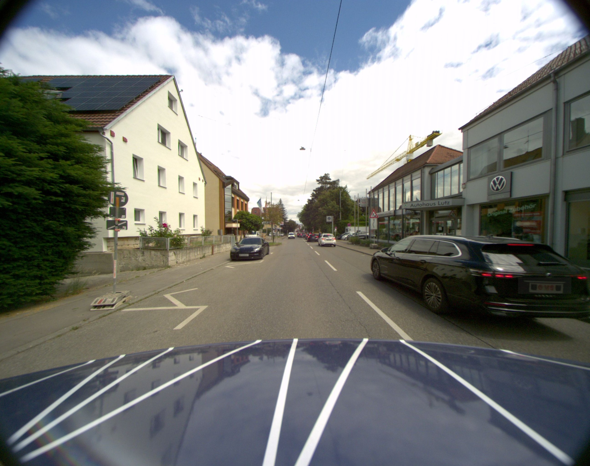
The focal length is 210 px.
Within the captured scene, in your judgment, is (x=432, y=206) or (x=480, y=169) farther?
(x=432, y=206)

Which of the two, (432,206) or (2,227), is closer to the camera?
(2,227)

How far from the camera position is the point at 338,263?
392 inches

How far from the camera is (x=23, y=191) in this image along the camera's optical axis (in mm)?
3741

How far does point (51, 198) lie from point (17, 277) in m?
1.69

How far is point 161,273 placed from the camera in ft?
29.4

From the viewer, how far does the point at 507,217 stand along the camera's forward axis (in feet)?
81.2

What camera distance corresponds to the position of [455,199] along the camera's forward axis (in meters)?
12.2

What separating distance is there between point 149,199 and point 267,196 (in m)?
37.3

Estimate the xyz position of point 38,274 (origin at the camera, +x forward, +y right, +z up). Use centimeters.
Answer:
(429, -534, -81)

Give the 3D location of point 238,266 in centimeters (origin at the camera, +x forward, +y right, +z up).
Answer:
(1095, -306, -165)

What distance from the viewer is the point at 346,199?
52042 mm

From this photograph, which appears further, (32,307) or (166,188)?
(166,188)

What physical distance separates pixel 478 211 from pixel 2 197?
17401mm

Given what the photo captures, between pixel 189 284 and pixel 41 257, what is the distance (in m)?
3.68

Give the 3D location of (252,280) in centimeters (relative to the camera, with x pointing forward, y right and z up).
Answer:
(762, -161, -165)

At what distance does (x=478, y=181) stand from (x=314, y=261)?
9.94 meters

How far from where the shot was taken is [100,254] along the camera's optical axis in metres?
9.48

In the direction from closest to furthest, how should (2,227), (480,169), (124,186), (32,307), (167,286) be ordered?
(2,227) → (32,307) → (167,286) → (124,186) → (480,169)

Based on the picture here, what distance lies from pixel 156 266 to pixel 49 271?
527 centimetres

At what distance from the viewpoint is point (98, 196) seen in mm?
5351

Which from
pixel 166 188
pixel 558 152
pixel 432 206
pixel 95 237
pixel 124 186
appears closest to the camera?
pixel 95 237

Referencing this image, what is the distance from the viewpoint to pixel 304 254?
1417 centimetres
